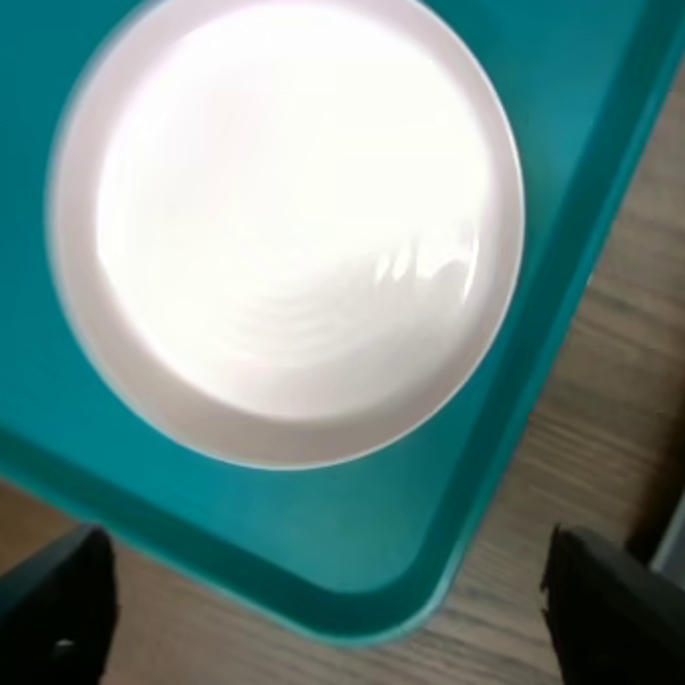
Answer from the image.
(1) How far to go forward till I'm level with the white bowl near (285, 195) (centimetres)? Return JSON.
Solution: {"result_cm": 18}
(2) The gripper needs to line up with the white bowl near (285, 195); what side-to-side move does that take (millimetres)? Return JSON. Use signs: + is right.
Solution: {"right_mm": -19}
